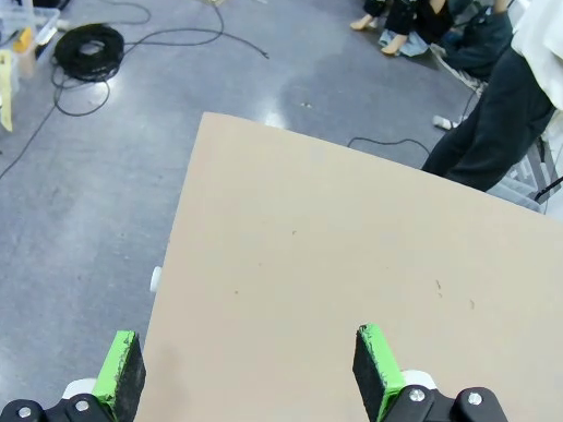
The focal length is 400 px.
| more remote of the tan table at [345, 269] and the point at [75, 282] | The point at [75, 282]. |
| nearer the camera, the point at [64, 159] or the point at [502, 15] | The point at [64, 159]. |
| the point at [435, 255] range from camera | 19.3 inches. |
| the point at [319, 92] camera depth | 76.3 inches. |
